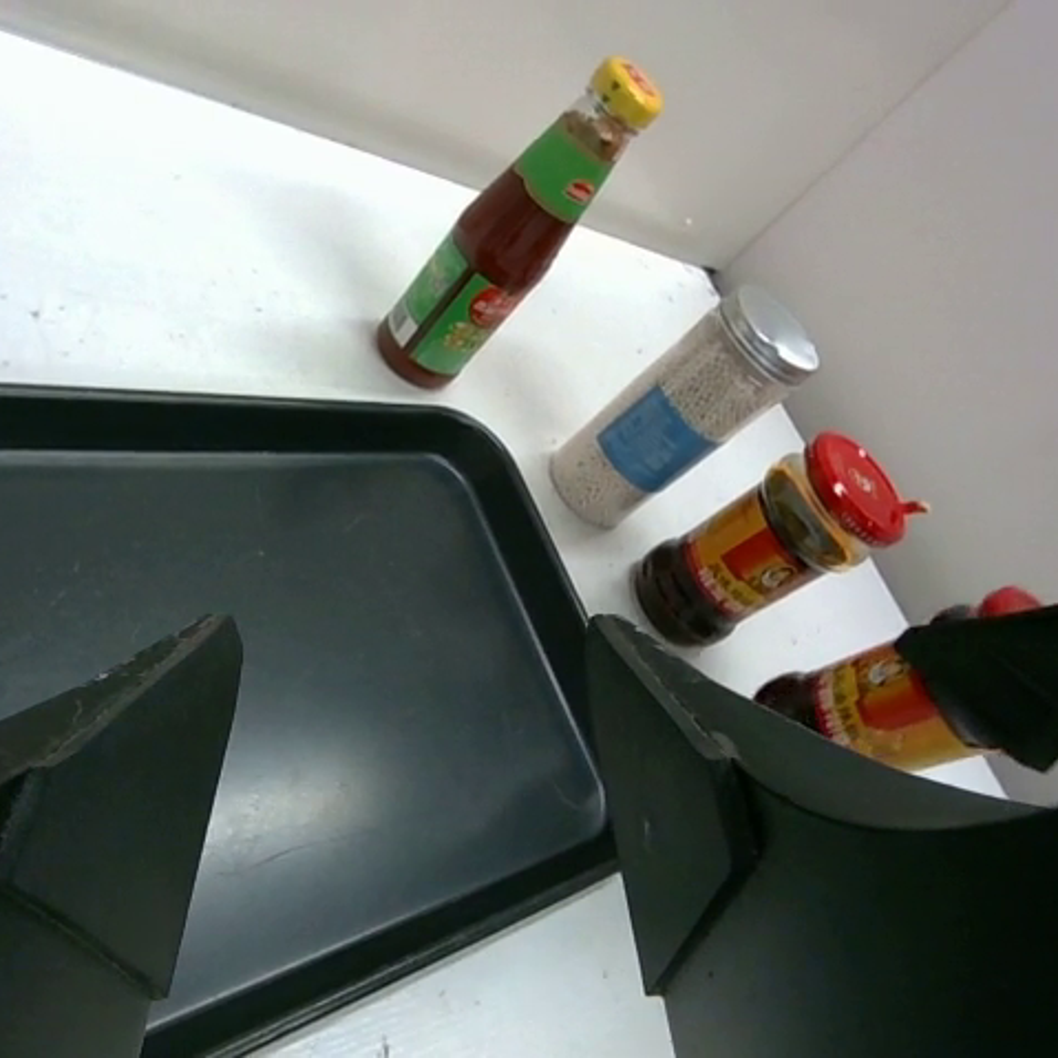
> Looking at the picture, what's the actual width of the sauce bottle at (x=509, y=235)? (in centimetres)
4.6 cm
